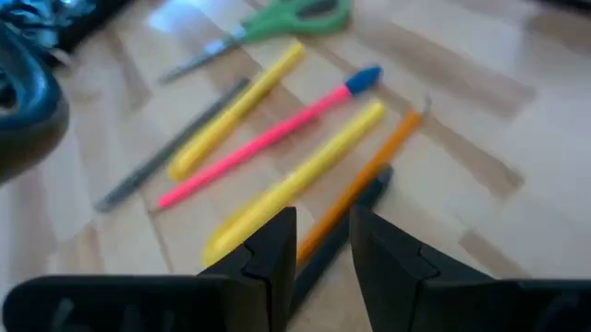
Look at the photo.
To be in line with the pink pen located at <268, 138>, the fingertips should slide 3 cm to the left.
Looking down the gripper's axis, the fingertips are behind the orange pencil located at <357, 184> by 5 cm.
The range from the camera to the pink pen located at <268, 138> is 20 cm.
To line up with the orange pencil located at <357, 184>, the gripper must shift right.
